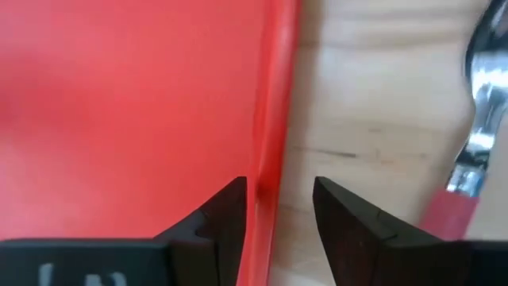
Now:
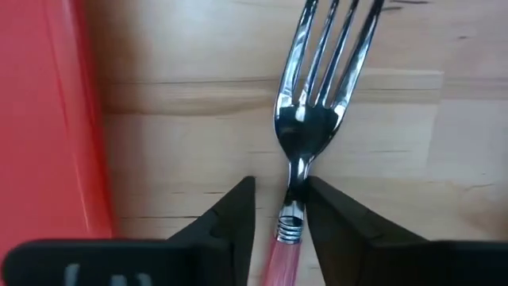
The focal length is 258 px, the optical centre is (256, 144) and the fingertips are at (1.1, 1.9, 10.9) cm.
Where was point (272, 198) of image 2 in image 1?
[444, 145]
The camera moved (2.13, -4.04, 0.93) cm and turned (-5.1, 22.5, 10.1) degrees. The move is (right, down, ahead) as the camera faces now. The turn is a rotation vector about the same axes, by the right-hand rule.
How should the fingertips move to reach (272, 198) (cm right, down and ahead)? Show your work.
Same point in image 1: (444, 145)
Lens distortion: small
With the camera's turn undone = (444, 145) rotated by (5.1, -22.5, -10.1) degrees = (316, 104)
Disparity in y = 104 - 198 = -94 px
Pixels from centre = 104 - 144 = -40 px
Depth = (focal length * move down - pixels from centre * move ahead) / disparity = (258 * (-4.04) - (-40) * 0.93) / (-94) = (-1042.32 - (-37.2)) / (-94) = -1005.12 / (-94) = 10.7 cm
Right of the camera = (x - centre x) * depth / focal length = (272 - 256) * 10.7 / 258 = 0.7 cm
Down from the camera = (y - centre y) * depth / focal length = (198 - 144) * 10.7 / 258 = 2.2 cm
Offset = (right, down, depth) - fingertips = (0.7, 2.2, 10.7) - (1.1, 1.9, 10.9) = (-0.4, 0.3, -0.2) cm
Would closing now pinch that exact spot? yes
